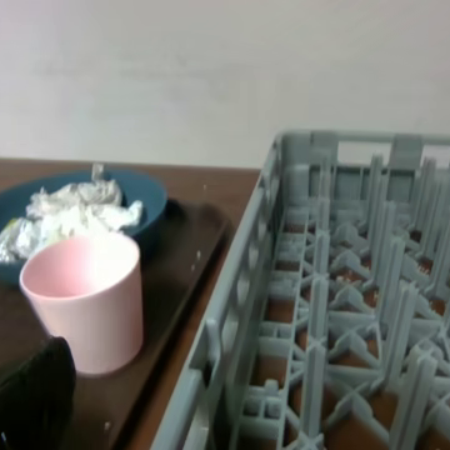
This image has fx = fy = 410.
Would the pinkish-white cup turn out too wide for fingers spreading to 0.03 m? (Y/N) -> Y.
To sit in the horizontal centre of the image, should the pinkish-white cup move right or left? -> Right.
